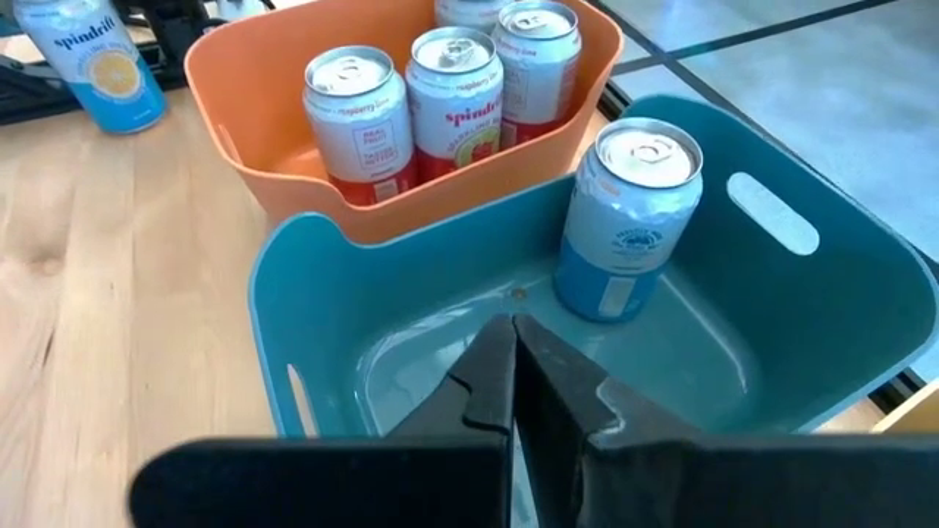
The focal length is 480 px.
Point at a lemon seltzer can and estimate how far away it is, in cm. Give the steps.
Position in the image: (77, 30)
Edges: (63, 78), (125, 30)
Size in the image = √((125 - 63)² + (78 - 30)²) = 78 px
Physical size ≈ 6.6 cm
Depth = focal length · physical size / size in the image = 480 · 6.6 / 78 = 40.6 cm
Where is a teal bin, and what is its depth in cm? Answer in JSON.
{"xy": [773, 329], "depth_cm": 29.2}
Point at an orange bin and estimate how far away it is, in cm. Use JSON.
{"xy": [245, 60], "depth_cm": 35.5}
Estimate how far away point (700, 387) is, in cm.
29.8
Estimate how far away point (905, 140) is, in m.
1.747
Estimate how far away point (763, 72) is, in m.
2.016
